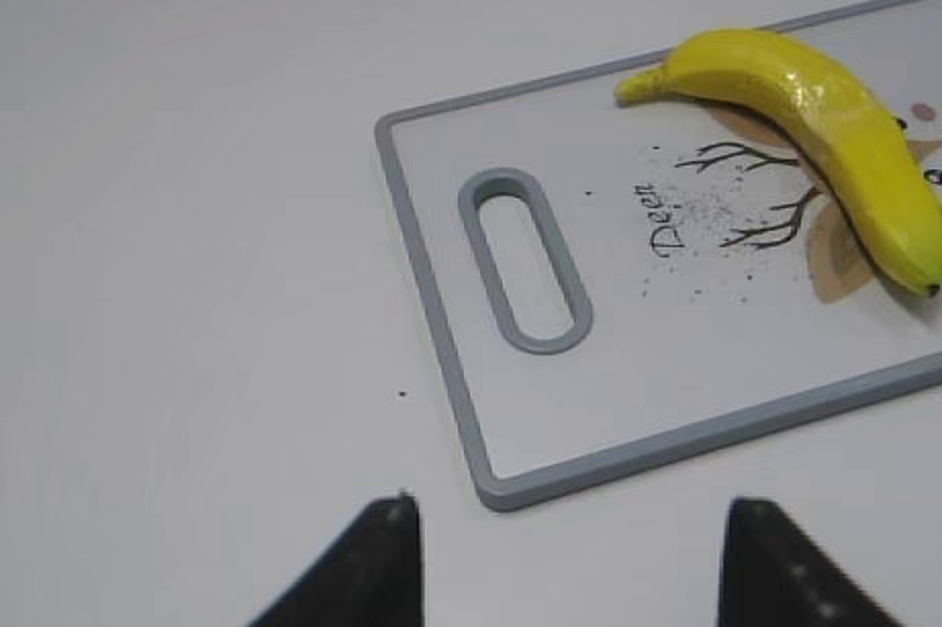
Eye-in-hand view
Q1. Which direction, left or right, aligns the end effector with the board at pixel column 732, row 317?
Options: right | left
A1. right

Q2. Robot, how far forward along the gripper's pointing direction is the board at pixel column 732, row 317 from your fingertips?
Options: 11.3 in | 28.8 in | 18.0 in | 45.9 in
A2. 11.3 in

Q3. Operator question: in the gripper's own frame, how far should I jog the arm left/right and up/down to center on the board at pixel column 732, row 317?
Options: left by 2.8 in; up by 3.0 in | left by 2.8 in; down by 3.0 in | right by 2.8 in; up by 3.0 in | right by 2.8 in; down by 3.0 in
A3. right by 2.8 in; down by 3.0 in

